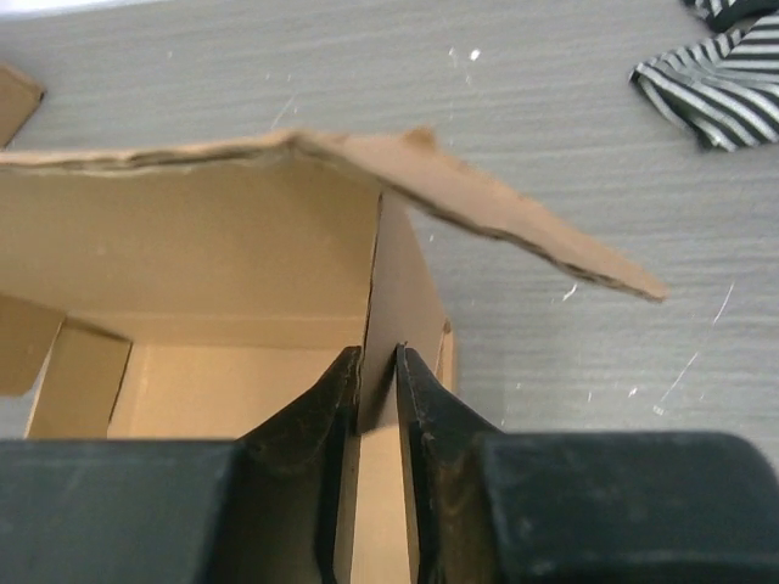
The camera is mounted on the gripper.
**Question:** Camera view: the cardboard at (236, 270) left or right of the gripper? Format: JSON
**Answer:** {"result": "left"}

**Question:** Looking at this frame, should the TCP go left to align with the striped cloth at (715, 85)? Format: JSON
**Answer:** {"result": false}

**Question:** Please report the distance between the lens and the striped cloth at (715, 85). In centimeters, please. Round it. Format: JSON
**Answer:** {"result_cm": 32}

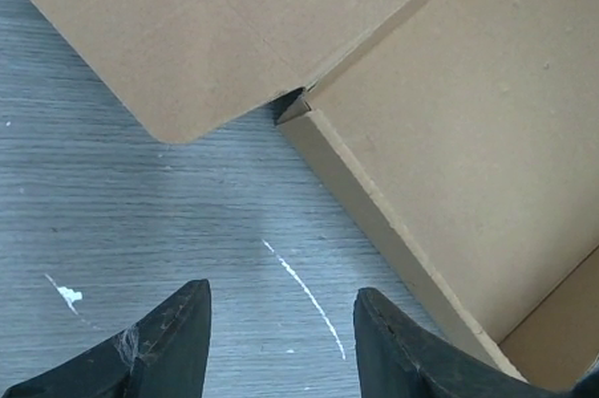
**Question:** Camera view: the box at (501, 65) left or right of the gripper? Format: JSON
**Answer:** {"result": "right"}

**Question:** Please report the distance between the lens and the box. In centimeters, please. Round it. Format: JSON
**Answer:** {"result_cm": 28}

